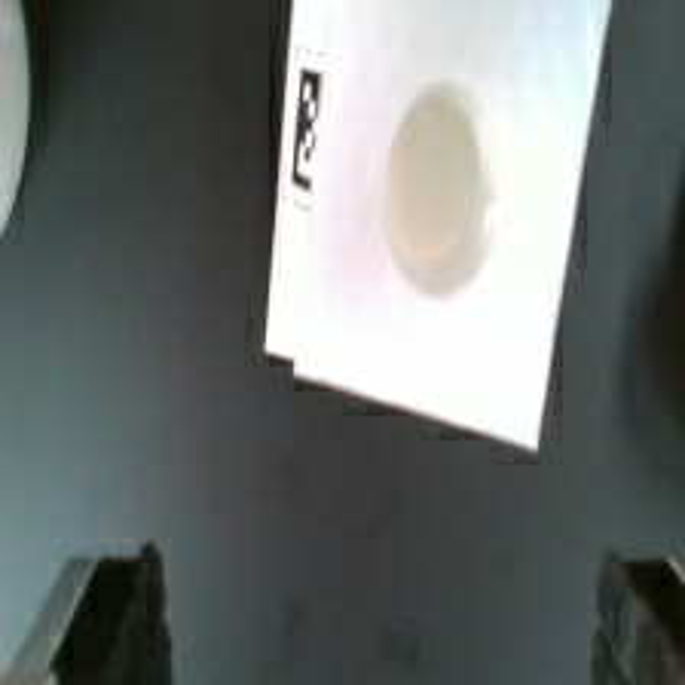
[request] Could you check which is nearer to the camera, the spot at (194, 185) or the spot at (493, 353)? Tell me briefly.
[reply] the spot at (493, 353)
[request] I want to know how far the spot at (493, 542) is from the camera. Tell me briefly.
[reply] 184 mm or so.
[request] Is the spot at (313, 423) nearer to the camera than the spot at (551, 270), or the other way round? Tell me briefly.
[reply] That would be the spot at (551, 270).
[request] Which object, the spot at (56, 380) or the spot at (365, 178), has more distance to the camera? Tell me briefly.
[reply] It would be the spot at (56, 380).
